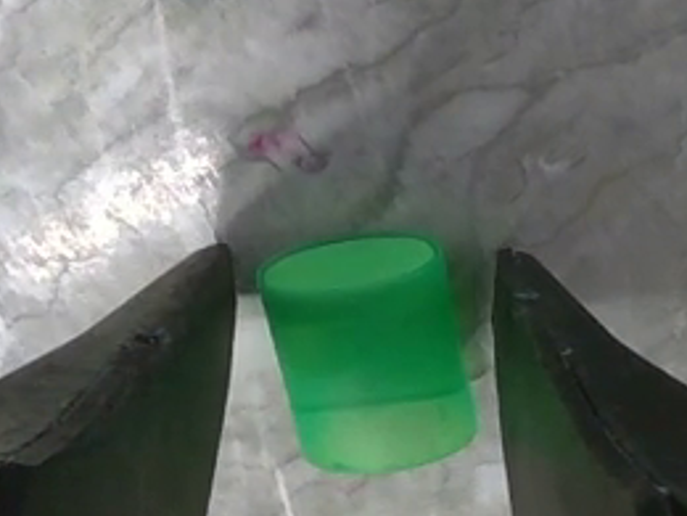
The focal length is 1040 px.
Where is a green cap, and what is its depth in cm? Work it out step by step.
Location: (360, 313)
Opposite edges: (345, 238), (391, 469)
Apparent size = sqrt((391 - 345)**2 + (469 - 238)**2) = 236 px
True size ~ 3.4 cm
Depth = focal length * true size / apparent size = 1040 * 3.4 / 236 = 15.0 cm
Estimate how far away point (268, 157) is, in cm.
14.5
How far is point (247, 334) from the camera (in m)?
0.158
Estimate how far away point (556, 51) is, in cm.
13.5
